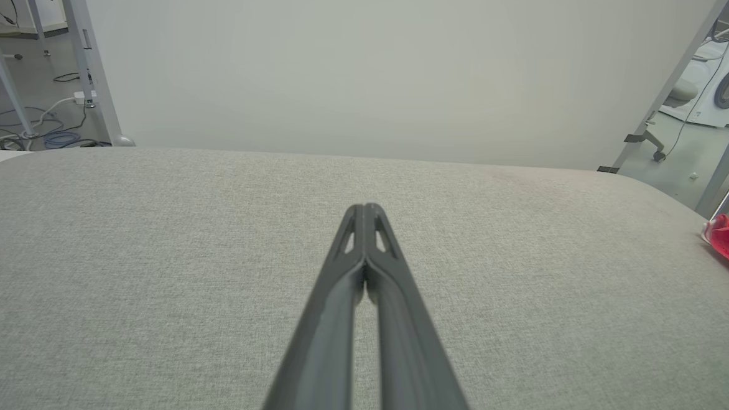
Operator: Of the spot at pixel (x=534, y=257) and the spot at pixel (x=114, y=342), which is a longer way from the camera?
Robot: spot at pixel (x=534, y=257)
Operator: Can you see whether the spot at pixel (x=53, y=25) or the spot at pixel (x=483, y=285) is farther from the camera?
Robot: spot at pixel (x=53, y=25)
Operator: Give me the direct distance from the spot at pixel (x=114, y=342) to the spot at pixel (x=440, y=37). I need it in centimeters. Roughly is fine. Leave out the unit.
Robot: 63
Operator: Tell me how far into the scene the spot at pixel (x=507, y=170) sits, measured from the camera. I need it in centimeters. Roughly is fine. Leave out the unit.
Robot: 51
